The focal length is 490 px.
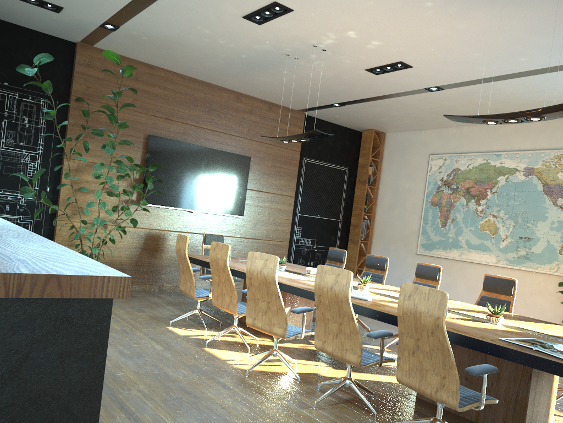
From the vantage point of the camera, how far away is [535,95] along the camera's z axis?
23.2ft

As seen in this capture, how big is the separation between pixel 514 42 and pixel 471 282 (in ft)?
15.8

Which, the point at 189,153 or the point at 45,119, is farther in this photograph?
the point at 189,153

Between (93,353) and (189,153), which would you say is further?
(189,153)

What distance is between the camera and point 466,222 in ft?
30.2

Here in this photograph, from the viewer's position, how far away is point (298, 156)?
32.8ft

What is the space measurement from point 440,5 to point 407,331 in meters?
3.30

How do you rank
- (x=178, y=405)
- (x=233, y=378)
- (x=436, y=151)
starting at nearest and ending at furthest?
(x=178, y=405), (x=233, y=378), (x=436, y=151)

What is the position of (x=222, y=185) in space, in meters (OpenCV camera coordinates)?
(-1.08, -0.89, 8.89)

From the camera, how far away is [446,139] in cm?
972

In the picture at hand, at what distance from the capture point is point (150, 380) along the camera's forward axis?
399 centimetres

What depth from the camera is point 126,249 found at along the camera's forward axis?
7.98m

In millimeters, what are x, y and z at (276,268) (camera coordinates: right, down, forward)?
(-46, 301, 4266)

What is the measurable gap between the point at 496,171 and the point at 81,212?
23.4 feet

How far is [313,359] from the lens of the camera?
526 cm

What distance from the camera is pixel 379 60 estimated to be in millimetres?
6482

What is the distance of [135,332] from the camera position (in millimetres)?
5426

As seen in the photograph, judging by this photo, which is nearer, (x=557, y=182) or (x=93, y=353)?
(x=93, y=353)

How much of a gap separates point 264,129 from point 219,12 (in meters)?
3.88

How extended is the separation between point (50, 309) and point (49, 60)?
625cm

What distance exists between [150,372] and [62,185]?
374 centimetres

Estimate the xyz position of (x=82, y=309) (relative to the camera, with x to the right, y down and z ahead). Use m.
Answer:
(-0.49, 0.18, 1.19)

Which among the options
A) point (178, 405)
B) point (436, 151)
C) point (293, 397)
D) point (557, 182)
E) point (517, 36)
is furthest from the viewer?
point (436, 151)
